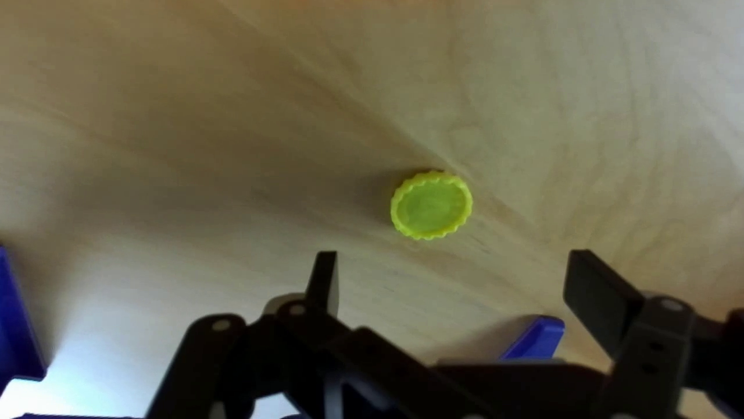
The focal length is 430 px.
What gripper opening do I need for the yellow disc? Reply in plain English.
A grasp on the yellow disc requires a jaw opening of about 3.2 cm.
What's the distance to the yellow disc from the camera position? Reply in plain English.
In camera coordinates, the yellow disc has a depth of 16.6 cm.
